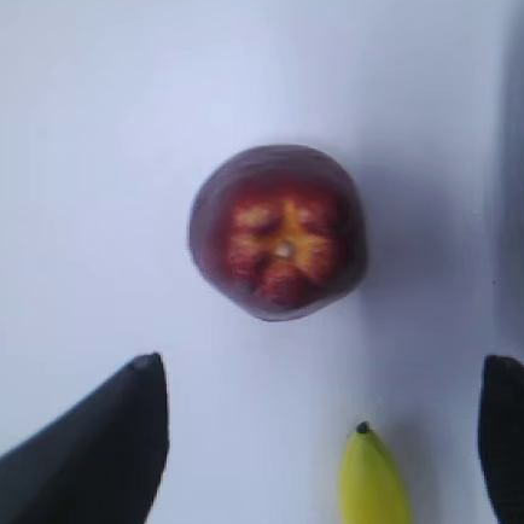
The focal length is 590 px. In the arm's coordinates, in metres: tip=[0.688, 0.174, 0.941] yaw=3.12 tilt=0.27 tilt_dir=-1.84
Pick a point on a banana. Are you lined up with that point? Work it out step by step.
Banana: at (374, 494)
Going straight down, the gripper lands at: (303, 315)
Error right in the picture: about 0.033 m
Error up in the picture: about -0.085 m
Picture right, in the arm's axes = (cos(yaw), sin(yaw)) = (cos(3.12), sin(3.12)) = (-1.000, 0.022)
Picture up, in the arm's axes = (-sin(yaw), cos(yaw)) = (-0.022, -1.000)
Move = error right * picture right + error up * picture up = 0.033 * (-1.000, 0.022) + (-0.085) * (-0.022, -1.000) = (-0.031, 0.086) m
New position = tip + move = (0.688, 0.174) + (-0.031, 0.086) = (0.657, 0.260) m
Length of the move = sqrt((-0.031)^2 + 0.086^2) = 0.091 m
Lined up (within 0.02 m)? 0.091 >= 0.02, so no
